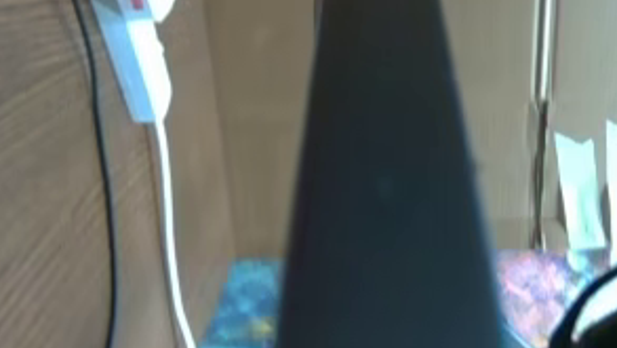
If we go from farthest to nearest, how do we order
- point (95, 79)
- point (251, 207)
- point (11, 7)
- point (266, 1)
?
point (251, 207) > point (266, 1) > point (95, 79) > point (11, 7)

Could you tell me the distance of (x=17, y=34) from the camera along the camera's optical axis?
419 mm

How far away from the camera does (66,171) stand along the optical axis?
0.47m

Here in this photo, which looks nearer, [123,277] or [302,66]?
[123,277]

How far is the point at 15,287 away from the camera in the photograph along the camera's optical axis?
393 mm

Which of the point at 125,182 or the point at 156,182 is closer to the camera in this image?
the point at 125,182

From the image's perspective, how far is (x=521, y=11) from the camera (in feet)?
2.87

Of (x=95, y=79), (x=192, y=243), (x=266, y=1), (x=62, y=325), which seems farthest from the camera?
(x=266, y=1)

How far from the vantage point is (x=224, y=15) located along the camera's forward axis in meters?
0.90

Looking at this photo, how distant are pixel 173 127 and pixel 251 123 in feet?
0.77

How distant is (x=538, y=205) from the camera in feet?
3.13

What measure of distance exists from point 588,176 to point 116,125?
0.66m

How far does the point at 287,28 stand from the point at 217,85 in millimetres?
120

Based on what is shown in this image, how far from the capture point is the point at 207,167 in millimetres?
856

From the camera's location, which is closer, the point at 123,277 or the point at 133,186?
the point at 123,277

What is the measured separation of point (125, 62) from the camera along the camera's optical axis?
56.2cm

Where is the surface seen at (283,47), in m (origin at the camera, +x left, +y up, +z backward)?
(0.032, 0.163, -0.910)

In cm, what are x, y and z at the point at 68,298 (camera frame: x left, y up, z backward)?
(16.0, -8.3, -45.8)

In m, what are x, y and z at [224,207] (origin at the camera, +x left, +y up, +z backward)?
(0.114, -0.047, -0.936)

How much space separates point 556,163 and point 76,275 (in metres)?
0.69

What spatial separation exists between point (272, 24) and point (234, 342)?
1.624 ft

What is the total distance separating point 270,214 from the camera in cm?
99.3

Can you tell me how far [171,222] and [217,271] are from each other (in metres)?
0.21
